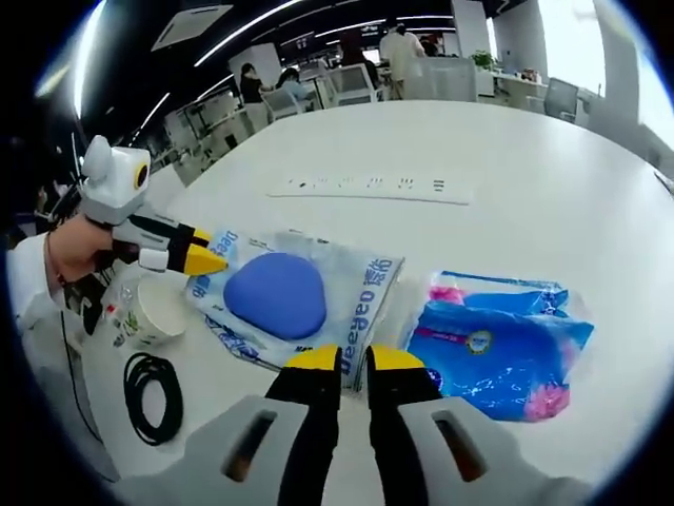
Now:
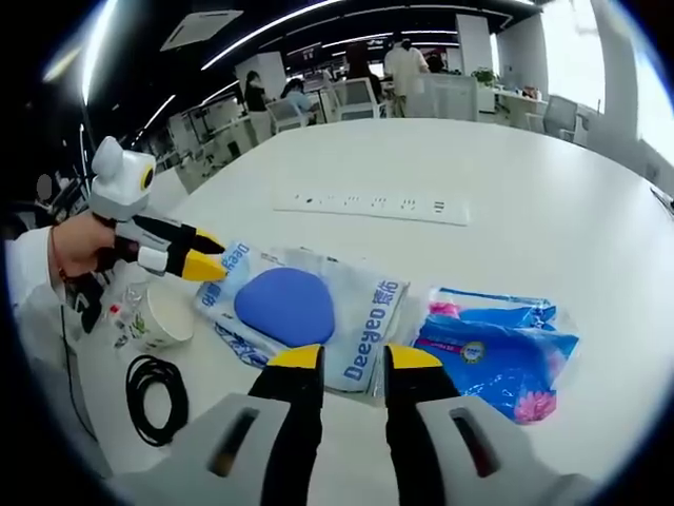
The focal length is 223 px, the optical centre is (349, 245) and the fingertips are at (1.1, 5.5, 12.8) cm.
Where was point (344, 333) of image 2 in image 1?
[336, 321]
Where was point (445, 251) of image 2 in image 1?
[446, 231]
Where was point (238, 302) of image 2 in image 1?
[227, 292]
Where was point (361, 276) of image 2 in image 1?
[353, 257]
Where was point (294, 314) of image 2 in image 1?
[283, 302]
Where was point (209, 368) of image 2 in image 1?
[201, 363]
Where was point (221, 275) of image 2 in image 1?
[220, 268]
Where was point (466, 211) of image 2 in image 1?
[468, 189]
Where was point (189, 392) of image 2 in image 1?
[183, 389]
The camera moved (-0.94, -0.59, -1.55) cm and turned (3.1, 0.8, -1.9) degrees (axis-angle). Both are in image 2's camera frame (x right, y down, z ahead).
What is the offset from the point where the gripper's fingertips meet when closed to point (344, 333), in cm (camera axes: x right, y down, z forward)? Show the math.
Match in image 1: (336, 321)
Lens distortion: small
Without the rotation = (336, 321) rotated by (-3.1, -0.8, 1.9) degrees = (330, 334)
Shift in x = 330 − 344 = -14 px
Pixels from centre = 330 − 349 = -19 px
Depth = (focal length × move right − pixels from centre × move ahead) / shift = (223 × (-0.94) − (-19) × (-1.55)) / (-14) = (-209.62 − 29.45) / (-14) = -239.07 / (-14) = 17.1 cm
Right of the camera ≈ -0.4 cm
Down from the camera ≈ 7.2 cm
From the fingertips = (right, down, depth) − fingertips = (-0.4, 7.2, 17.1) − (1.1, 5.5, 12.8) = (-1.5, 1.7, 4.3) cm
Would the fingertips close on that exact spot? no
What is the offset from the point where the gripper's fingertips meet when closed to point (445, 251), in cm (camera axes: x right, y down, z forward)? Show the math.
Match in image 1: (446, 231)
Lens distortion: small
Without the rotation = (446, 231) rotated by (-3.1, -0.8, 1.9) degrees = (442, 246)
Shift in y = 246 − 251 = -5 px, too small to triangulate
Depth by eye ≈ 21.9 cm
Right of the camera ≈ 10.2 cm
Down from the camera ≈ 0.7 cm
From the fingertips = (right, down, depth) − fingertips = (10.2, 0.7, 21.9) − (1.1, 5.5, 12.8) = (9.1, -4.8, 9.1) cm
Would the fingertips close on that exact spot? no
